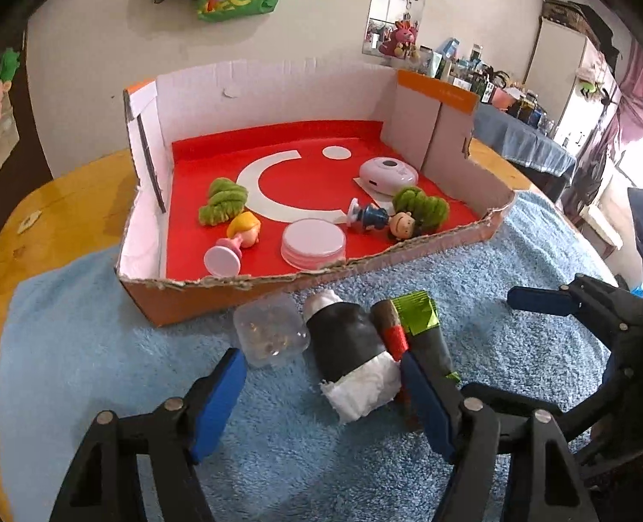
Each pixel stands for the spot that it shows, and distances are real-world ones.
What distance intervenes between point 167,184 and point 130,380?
17.8 cm

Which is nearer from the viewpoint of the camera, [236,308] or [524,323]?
[236,308]

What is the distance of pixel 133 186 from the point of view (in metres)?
0.227

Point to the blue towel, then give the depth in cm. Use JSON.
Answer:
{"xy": [108, 372], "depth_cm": 10.1}

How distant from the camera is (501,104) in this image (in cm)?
98.9

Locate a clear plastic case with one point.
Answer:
[271,333]

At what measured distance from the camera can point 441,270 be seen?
172 millimetres

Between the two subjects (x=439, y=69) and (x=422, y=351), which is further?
(x=439, y=69)

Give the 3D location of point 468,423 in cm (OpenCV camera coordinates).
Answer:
(4.6, 5.0, 6.1)

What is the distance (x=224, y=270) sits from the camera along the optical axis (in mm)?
133

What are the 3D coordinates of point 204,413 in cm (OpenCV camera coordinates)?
(-3.7, 4.7, 6.7)

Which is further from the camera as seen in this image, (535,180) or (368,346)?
(535,180)

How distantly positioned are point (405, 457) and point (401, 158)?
0.963ft

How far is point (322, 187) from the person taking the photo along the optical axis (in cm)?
22.6

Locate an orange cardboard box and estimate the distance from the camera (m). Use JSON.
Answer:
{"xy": [185, 303], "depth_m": 0.113}

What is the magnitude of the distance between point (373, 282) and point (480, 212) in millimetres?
137

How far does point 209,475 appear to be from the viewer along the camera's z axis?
80mm

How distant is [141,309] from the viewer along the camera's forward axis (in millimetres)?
110

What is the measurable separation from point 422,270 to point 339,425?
0.114 meters

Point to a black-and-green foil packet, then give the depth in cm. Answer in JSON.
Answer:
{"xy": [421, 329], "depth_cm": 13.3}

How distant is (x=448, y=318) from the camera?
14.9 centimetres

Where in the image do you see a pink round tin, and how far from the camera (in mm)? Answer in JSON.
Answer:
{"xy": [314, 243], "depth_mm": 151}
